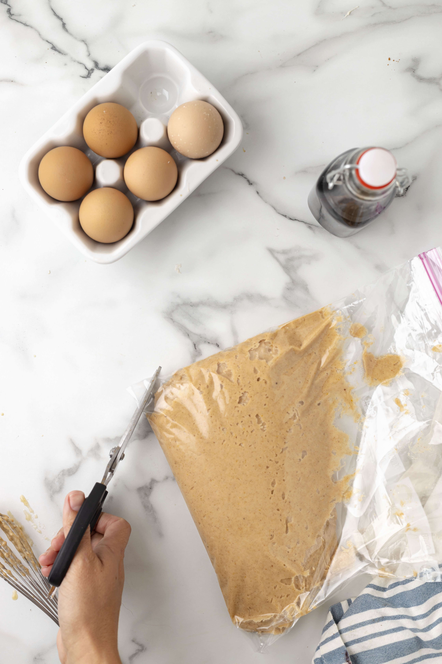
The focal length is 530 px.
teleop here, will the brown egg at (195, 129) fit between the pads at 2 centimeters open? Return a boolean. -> False
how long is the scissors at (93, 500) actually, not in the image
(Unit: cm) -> 19.2 centimeters.
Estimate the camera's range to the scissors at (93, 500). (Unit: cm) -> 40.8 centimeters.
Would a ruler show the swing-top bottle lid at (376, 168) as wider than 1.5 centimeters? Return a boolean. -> True
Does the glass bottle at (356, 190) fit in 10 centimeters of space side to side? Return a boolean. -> True
